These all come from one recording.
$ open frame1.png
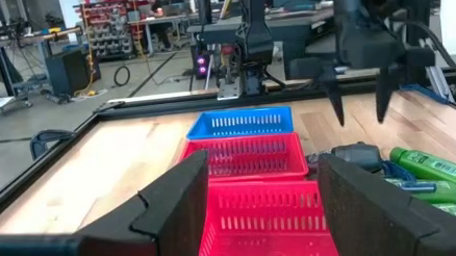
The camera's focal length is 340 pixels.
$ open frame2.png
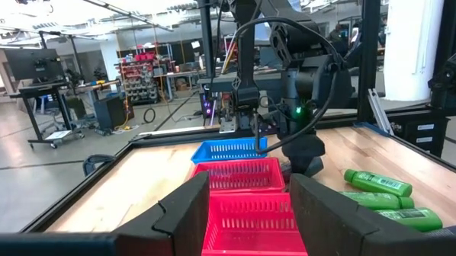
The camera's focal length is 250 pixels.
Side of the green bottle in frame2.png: right.
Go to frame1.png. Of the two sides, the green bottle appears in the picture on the right.
